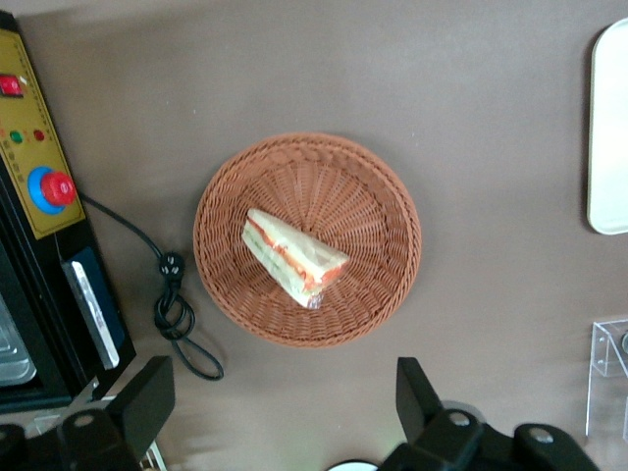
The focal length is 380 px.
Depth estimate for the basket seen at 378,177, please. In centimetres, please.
46.5 centimetres
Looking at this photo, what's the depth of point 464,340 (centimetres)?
59.7 centimetres
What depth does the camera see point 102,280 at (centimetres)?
54.8 centimetres
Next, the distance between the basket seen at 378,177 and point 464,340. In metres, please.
0.312 metres
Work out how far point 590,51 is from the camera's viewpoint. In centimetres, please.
46.0 centimetres
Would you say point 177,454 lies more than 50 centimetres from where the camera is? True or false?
true
